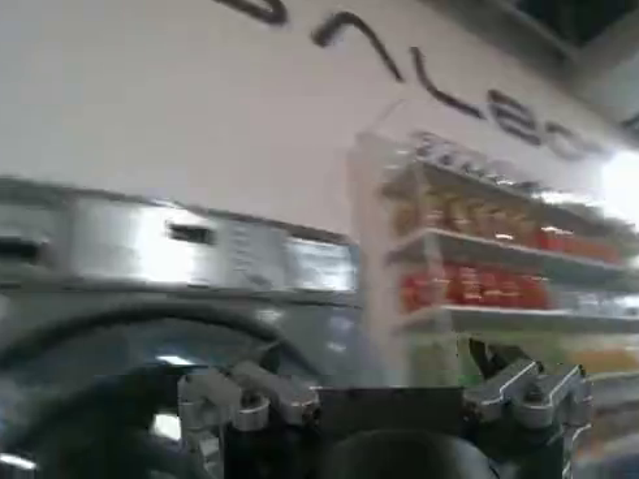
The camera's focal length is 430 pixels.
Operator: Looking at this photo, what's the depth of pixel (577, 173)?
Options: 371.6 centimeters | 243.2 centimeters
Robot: 371.6 centimeters
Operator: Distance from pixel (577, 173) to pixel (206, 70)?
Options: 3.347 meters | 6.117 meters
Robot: 3.347 meters
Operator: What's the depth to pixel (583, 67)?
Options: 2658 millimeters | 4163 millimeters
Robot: 4163 millimeters
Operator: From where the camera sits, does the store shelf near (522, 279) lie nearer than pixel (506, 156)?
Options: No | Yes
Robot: Yes
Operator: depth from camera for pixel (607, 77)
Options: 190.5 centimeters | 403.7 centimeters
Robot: 403.7 centimeters
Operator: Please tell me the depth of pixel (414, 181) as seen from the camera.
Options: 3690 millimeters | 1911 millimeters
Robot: 1911 millimeters
